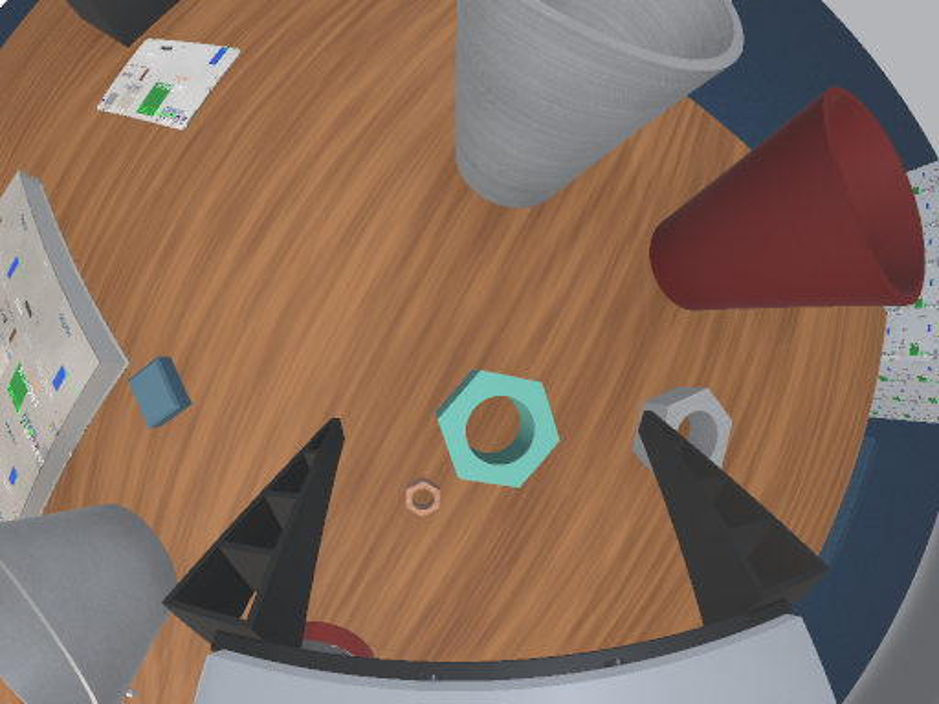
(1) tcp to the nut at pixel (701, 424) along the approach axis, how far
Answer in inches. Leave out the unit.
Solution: 0.6
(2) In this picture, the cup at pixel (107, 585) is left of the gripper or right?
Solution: left
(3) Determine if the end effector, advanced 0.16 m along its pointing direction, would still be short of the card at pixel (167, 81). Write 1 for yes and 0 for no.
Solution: 0
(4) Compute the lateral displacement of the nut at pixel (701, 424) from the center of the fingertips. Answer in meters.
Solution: right 0.097
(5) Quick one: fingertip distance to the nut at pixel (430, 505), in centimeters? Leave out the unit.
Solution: 4.3
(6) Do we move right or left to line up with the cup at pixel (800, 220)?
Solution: right
